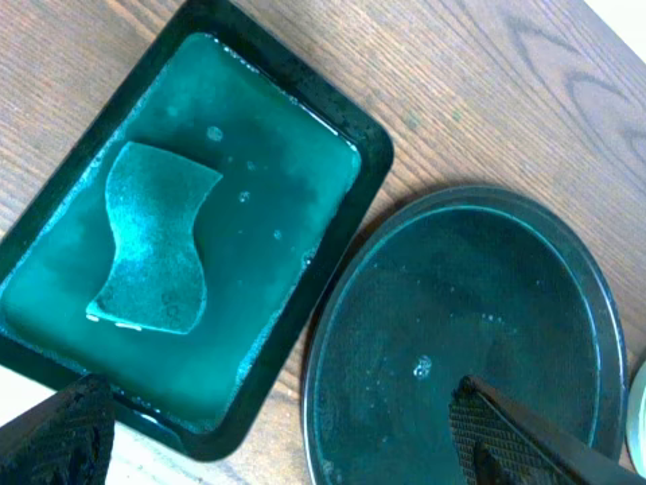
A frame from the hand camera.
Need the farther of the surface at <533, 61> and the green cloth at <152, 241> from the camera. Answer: The surface at <533, 61>.
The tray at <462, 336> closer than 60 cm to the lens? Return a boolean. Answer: True
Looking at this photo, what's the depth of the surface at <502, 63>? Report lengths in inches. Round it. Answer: 18 in.
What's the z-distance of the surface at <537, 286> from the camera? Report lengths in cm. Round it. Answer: 45 cm.
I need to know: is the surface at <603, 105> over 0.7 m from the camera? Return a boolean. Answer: False
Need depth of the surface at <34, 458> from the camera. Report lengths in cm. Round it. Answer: 6 cm.
